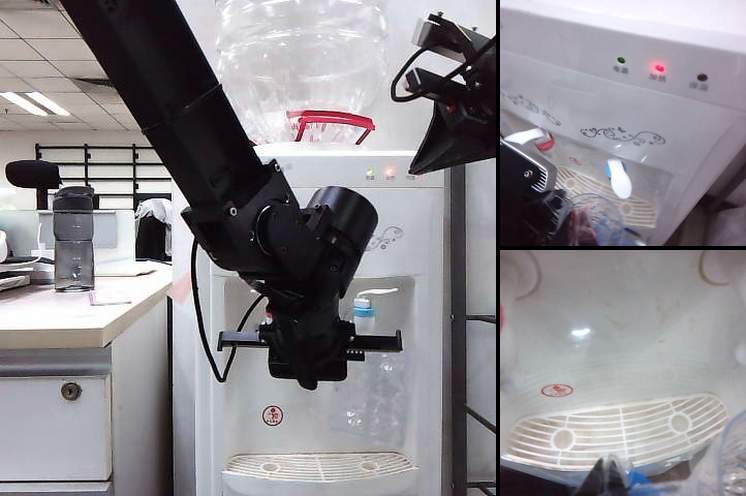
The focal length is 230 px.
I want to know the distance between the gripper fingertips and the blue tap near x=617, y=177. 6.1 in
